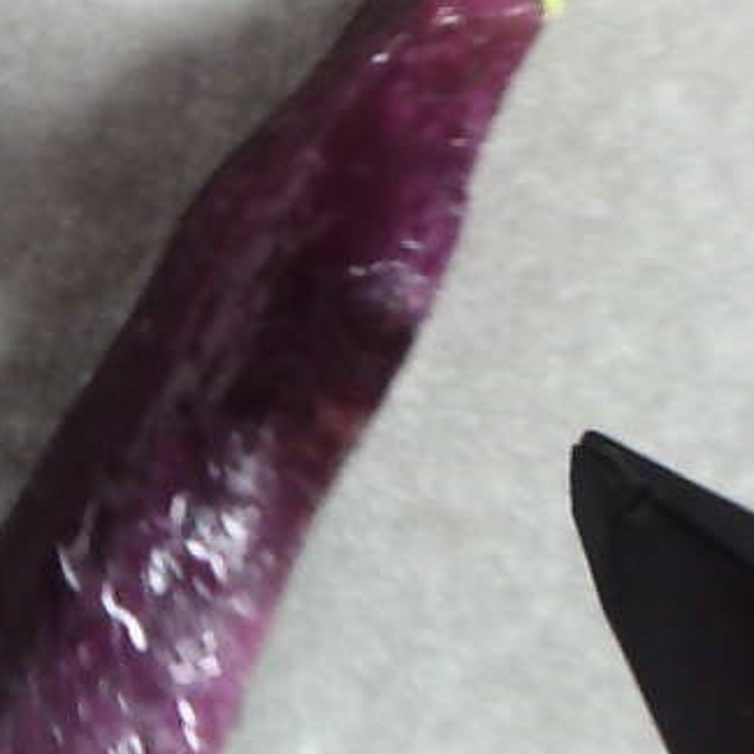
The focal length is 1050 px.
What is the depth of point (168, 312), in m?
0.138
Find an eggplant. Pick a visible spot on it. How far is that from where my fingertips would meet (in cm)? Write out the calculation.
Where the fingertips would meet: at (230, 472), depth ≈ 13.3 cm
Eggplant: at (91, 662), depth ≈ 12.8 cm
Forward = object depth − fingertip depth = 12.8 − 13.3 = -0.5 cm
Right of the fingertips ≈ -1.7 cm
Down from the fingertips ≈ 2.2 cm
Straight-line distance = √(forward² + right² + down²) = √((-0.5)² + (-1.7)² + 2.2²) = 2.8 cm
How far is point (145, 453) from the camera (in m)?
0.130
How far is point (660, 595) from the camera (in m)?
0.113
